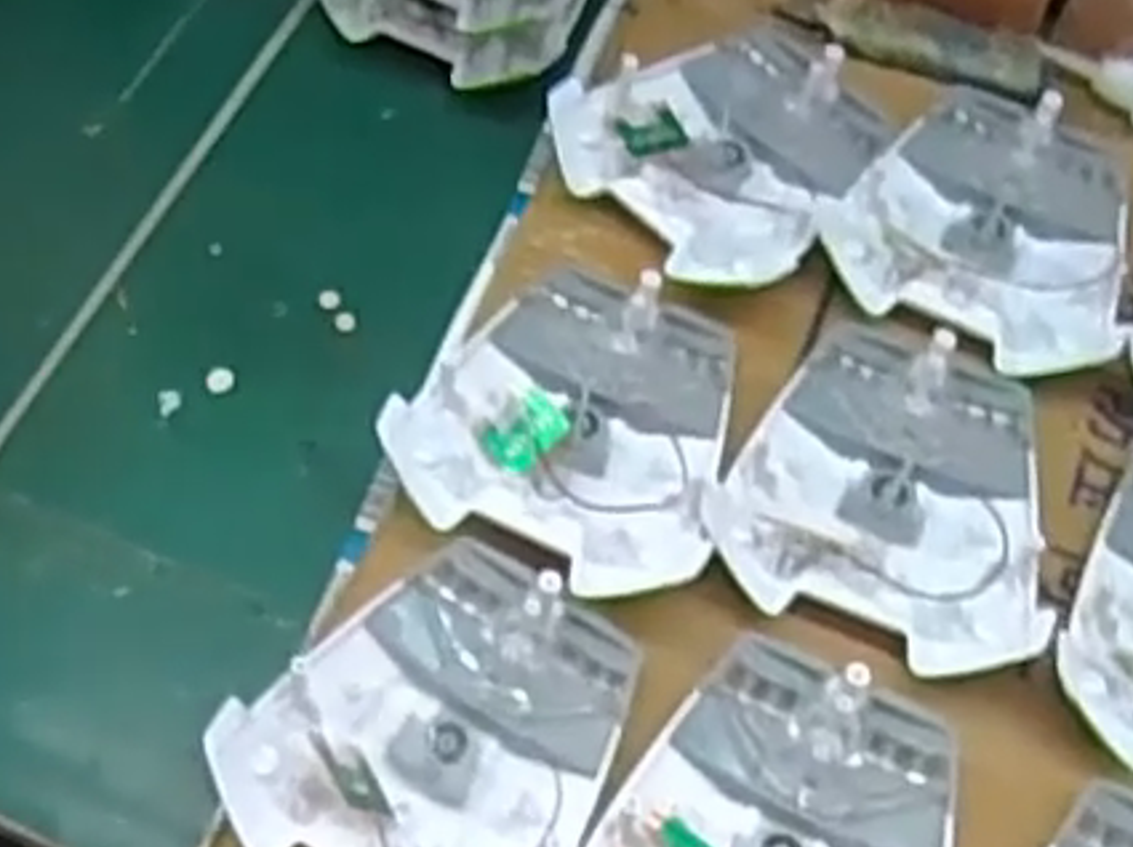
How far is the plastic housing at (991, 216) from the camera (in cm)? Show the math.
Opposite edges: (817, 229), (1128, 229)
Physical span ≈ 10.7 cm
Span in the image = 1128 - 817 = 311 px
Focal length ≈ 1600 px
Depth = focal length · physical span / span in the image = 1600 · 10.7 / 311 = 55.0 cm
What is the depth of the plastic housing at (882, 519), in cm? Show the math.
Opposite edges: (935, 330), (935, 679)
Physical span ≈ 10.7 cm
Span in the image = 679 - 330 = 349 px
Depth = focal length · physical span / span in the image = 1600 · 10.7 / 349 = 49.1 cm
